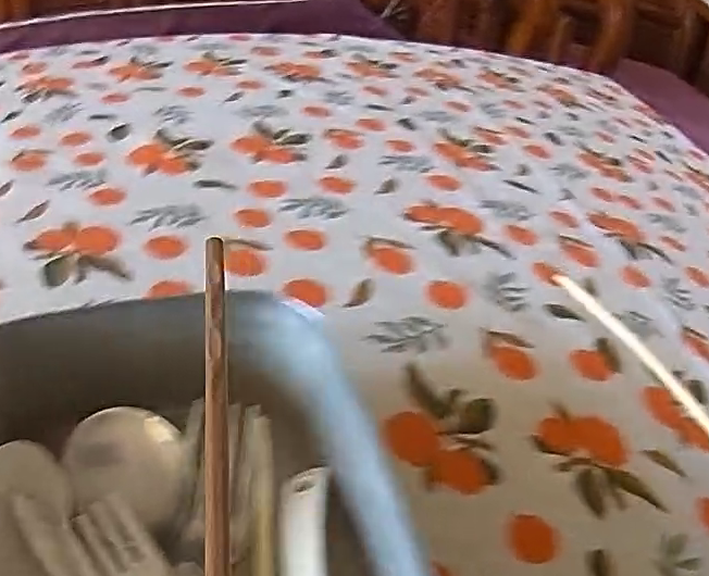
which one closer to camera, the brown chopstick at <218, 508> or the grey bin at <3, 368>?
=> brown chopstick
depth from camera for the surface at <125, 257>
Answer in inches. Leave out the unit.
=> 12.4
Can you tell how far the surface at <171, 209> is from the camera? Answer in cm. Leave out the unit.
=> 35.5
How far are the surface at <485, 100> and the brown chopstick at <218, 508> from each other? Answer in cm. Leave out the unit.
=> 52.7
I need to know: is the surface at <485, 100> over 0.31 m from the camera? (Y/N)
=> Y
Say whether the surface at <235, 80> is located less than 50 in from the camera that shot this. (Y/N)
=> Y
